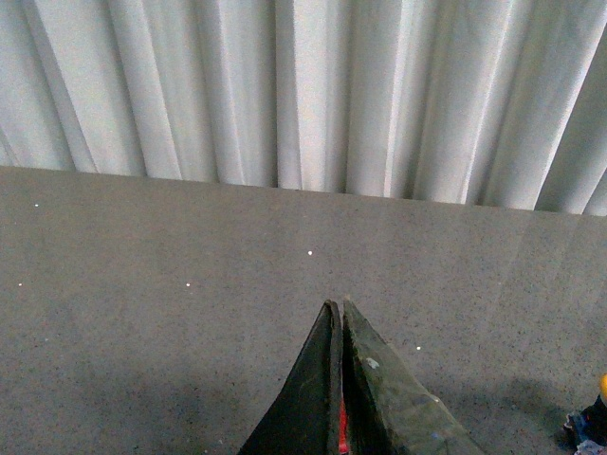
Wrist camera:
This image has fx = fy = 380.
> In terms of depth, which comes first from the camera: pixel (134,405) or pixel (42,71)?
pixel (134,405)
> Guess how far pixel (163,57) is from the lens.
0.633 metres
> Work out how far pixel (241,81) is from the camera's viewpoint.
0.638 metres
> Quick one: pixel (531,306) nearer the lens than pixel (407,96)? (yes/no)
yes
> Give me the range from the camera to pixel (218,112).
0.667 metres
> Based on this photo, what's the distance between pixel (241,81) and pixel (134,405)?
0.510 metres
